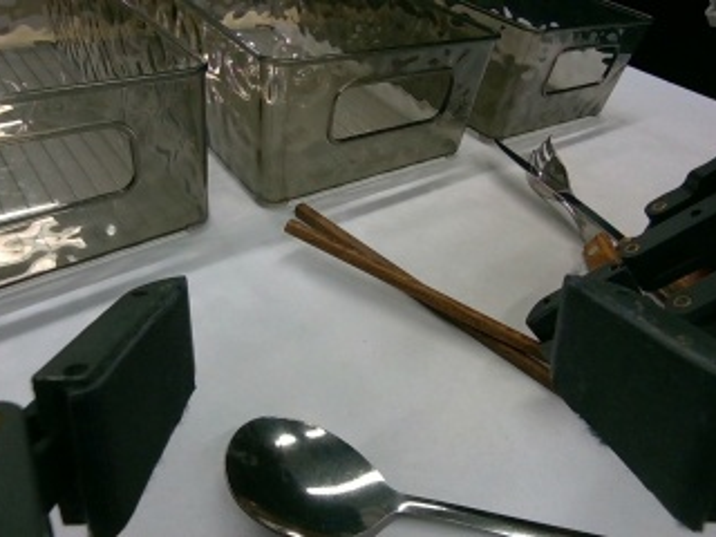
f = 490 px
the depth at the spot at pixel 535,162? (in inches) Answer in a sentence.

The distance between the lens and the spot at pixel 535,162 is 12.6 inches.

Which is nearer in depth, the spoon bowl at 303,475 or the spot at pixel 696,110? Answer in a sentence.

In the depth comparison of the spoon bowl at 303,475 and the spot at pixel 696,110, the closer one is the spoon bowl at 303,475.

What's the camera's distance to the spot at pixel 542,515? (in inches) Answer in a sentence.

The distance between the lens and the spot at pixel 542,515 is 6.1 inches.

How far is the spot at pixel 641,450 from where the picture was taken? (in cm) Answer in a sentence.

The distance between the lens and the spot at pixel 641,450 is 7.2 centimetres.

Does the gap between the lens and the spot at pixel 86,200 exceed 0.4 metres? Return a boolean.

False

